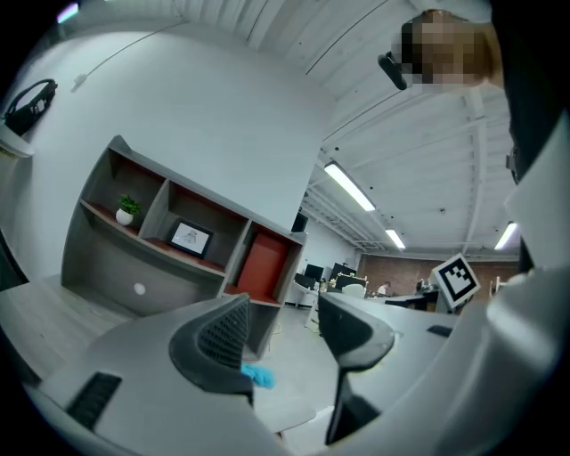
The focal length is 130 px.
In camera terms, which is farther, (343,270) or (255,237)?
(343,270)

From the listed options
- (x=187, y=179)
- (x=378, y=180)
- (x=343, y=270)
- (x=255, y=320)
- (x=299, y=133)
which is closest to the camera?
(x=187, y=179)

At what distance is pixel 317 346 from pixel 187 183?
2.74 metres

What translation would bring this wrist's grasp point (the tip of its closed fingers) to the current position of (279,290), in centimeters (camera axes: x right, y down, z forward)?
(-3.4, 23.4, 46.4)

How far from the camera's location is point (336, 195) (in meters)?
2.88

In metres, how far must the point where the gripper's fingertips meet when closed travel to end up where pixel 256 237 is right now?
0.49

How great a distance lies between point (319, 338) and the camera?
83.14 inches

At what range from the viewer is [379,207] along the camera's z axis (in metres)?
2.65

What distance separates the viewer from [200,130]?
49.1 centimetres

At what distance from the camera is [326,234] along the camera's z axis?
4.56m

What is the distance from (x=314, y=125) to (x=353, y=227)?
135.56 inches

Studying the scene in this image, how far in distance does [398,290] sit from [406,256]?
121.4 centimetres

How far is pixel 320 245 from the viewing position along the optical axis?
441.8 cm

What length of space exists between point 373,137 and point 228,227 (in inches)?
79.60

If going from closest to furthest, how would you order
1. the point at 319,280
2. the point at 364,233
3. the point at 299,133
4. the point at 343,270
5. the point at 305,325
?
the point at 299,133, the point at 305,325, the point at 319,280, the point at 364,233, the point at 343,270

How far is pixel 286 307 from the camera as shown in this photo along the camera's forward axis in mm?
3439

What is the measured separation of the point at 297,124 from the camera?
78.3 cm

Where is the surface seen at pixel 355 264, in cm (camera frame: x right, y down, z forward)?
(303.6, 156.0, 524.3)

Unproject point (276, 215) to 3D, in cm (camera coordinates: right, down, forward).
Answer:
(-4.3, -6.0, 67.9)

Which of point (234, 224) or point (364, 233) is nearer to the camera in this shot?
point (234, 224)

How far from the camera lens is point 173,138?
0.43 m

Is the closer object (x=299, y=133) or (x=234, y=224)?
(x=234, y=224)

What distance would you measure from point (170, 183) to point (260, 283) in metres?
0.53

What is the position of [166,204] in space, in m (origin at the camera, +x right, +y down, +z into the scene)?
(-0.436, -0.086, 0.394)

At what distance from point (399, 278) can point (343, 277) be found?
3.02 metres

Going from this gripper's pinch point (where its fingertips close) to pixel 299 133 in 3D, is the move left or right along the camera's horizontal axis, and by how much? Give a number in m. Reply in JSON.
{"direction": "right", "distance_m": 0.091}

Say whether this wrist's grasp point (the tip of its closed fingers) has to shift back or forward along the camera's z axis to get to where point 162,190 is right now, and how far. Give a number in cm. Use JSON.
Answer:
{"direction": "forward", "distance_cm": 21.8}
